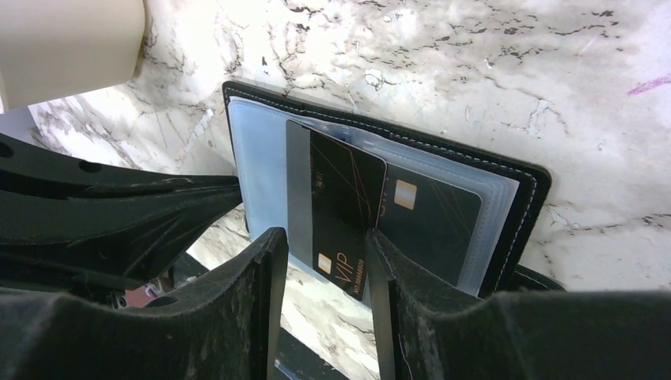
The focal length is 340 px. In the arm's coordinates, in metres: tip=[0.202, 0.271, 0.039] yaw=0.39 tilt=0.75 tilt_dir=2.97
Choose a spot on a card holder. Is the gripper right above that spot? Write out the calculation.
Card holder: at (509, 182)
Going straight down, the gripper lands at: (347, 219)
Gap right in the picture ≈ 0.063 m
Gap up in the picture ≈ 0.037 m
Picture right, in the arm's axes = (cos(yaw), sin(yaw)) = (cos(0.39), sin(0.39)) = (0.925, 0.380)
Picture up, in the arm's axes = (-sin(yaw), cos(yaw)) = (-0.380, 0.925)
Move = gap right · picture right + gap up · picture up = 0.063 · (0.925, 0.380) + 0.037 · (-0.380, 0.925) = (0.044, 0.058) m
New position = tip + move = (0.202, 0.271) + (0.044, 0.058) = (0.246, 0.329) m
Length of the move = √(0.044² + 0.058²) = 0.073 m
Lined up (within 0.02 m)? 0.073 ≥ 0.02, so no
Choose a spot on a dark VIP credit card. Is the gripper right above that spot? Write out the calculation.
Dark VIP credit card: at (348, 170)
Going straight down, the gripper lands at: (347, 219)
Gap right in the picture ≈ 0.001 m
Gap up in the picture ≈ 0.026 m
Picture right, in the arm's axes = (cos(yaw), sin(yaw)) = (cos(0.39), sin(0.39)) = (0.925, 0.380)
Picture up, in the arm's axes = (-sin(yaw), cos(yaw)) = (-0.380, 0.925)
Move = gap right · picture right + gap up · picture up = 0.001 · (0.925, 0.380) + 0.026 · (-0.380, 0.925) = (-0.009, 0.024) m
New position = tip + move = (0.202, 0.271) + (-0.009, 0.024) = (0.193, 0.295) m
Length of the move = √((-0.009)² + 0.024²) = 0.026 m
Lined up (within 0.02 m)? 0.026 ≥ 0.02, so no
